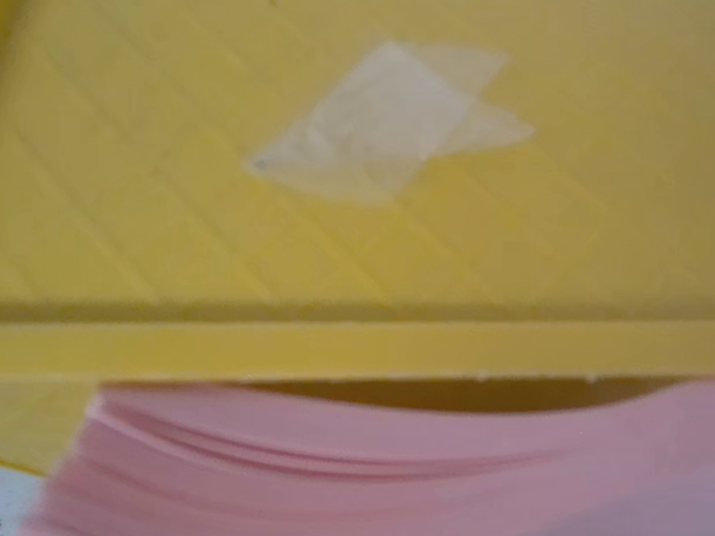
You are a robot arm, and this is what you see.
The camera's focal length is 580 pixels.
Let me check the distance from the yellow drawer seen at (453, 27) to point (621, 148). Use a full sentence. -> From the yellow drawer seen at (453, 27) to point (621, 148) it is 33 mm.
Give me the direct distance from point (126, 202) to point (393, 300). Use a full sentence. -> The segment joining point (126, 202) and point (393, 300) has a length of 38 mm.
From where this photo was taken, how far away is the yellow drawer seen at (453, 27)? Use a full sentence. -> From the lens, the yellow drawer seen at (453, 27) is about 94 mm away.
I'm checking: point (393, 300) further than 40 mm from the camera? -> yep
